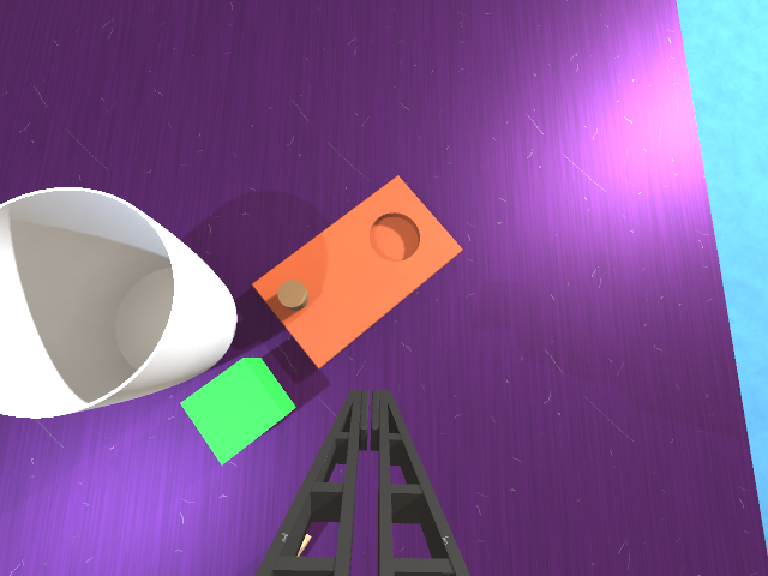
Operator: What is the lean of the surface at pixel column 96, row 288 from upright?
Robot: 6°
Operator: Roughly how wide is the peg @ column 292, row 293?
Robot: 1.6 cm
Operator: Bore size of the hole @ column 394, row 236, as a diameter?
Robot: 3.3 cm
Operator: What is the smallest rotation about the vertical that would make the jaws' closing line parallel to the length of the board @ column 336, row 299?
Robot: 42°
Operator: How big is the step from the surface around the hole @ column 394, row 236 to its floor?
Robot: 0.7 cm
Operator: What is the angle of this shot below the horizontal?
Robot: 78°
